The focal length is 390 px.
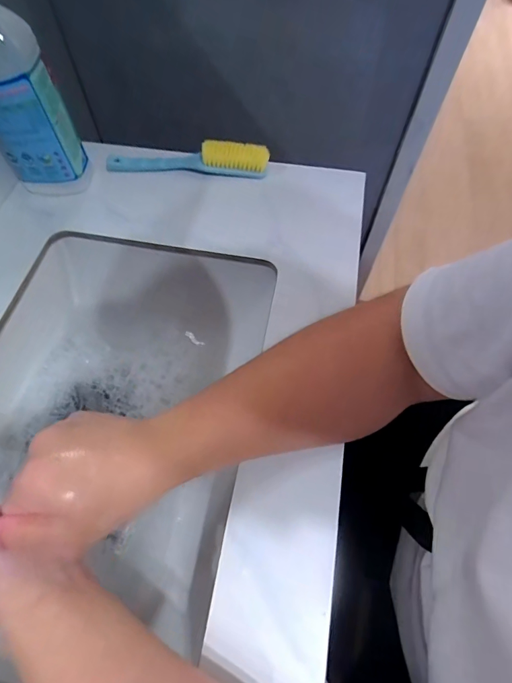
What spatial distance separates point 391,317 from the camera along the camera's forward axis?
1.098 feet

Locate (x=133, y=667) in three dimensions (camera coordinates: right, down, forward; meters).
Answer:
(-0.077, 0.202, 0.251)

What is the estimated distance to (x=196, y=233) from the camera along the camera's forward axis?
489 mm

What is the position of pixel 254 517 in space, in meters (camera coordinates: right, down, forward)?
(-0.002, 0.148, 0.340)

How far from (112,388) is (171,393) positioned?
7.8cm

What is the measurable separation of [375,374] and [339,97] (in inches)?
21.88

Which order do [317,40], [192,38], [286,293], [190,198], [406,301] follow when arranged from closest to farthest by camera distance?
[406,301]
[286,293]
[190,198]
[192,38]
[317,40]

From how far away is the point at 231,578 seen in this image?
32.2cm

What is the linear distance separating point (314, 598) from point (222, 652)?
0.079 meters

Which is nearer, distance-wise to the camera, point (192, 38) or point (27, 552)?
point (27, 552)

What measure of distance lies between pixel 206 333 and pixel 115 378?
13.1cm

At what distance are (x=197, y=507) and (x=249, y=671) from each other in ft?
0.497

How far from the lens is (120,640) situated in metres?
0.260

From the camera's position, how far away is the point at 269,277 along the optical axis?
0.474 metres

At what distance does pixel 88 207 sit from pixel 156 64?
1.020 ft

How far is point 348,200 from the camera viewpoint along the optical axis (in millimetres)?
528

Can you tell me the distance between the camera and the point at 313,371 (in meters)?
0.316

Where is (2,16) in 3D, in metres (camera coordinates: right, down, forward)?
(-0.250, -0.321, 0.354)

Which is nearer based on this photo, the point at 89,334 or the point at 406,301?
the point at 406,301

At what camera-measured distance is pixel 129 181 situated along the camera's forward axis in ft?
1.725

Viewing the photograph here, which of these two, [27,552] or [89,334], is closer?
[27,552]

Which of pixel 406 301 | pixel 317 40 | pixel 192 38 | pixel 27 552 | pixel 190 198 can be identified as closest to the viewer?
pixel 27 552

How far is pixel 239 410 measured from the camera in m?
0.306
